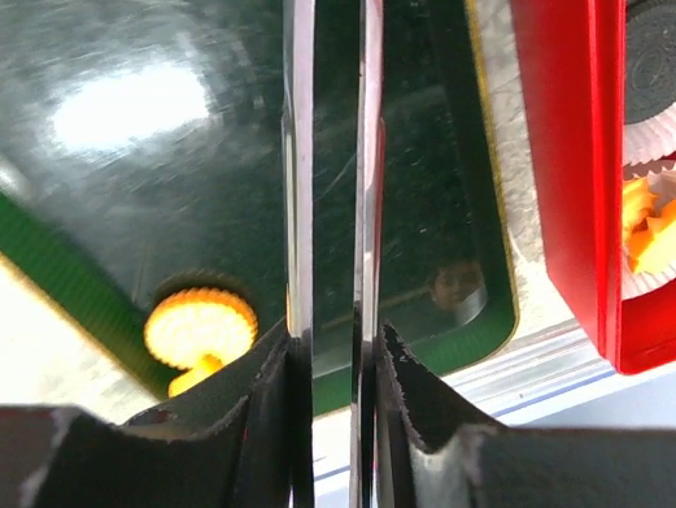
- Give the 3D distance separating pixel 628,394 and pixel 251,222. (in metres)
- 0.32 m
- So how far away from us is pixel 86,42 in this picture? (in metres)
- 0.16 m
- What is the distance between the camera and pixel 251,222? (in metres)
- 0.22 m
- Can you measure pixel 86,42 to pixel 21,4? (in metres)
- 0.02 m
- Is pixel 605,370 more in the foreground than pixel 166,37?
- no
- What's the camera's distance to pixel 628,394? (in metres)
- 0.36 m
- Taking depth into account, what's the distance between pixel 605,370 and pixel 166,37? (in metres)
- 0.33 m
